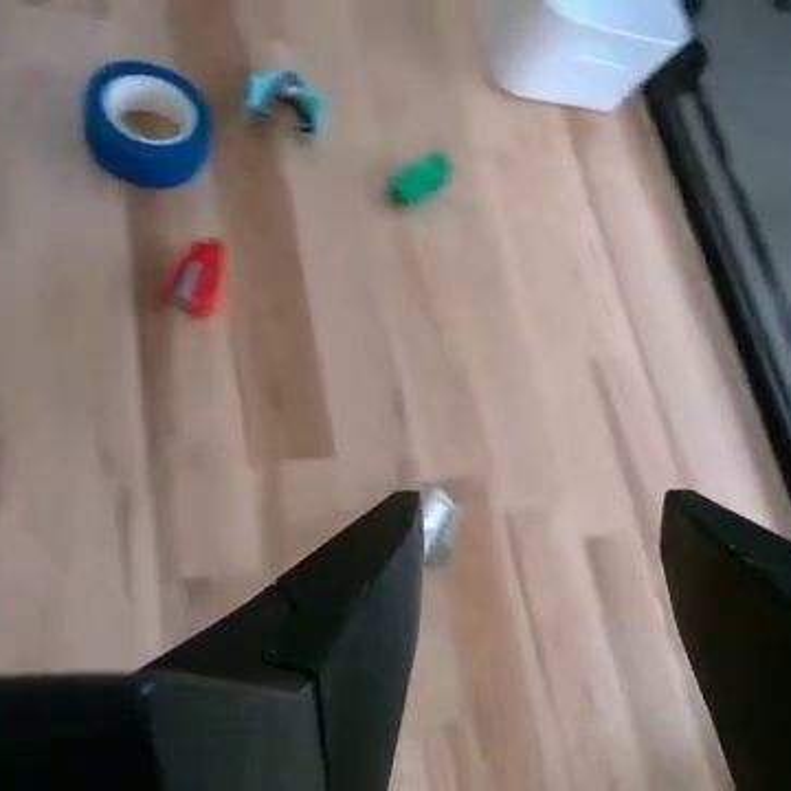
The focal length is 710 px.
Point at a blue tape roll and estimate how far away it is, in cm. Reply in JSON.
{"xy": [132, 86], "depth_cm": 37.0}
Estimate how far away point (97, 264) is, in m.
0.34
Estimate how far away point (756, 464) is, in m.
0.50
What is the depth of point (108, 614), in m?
0.29
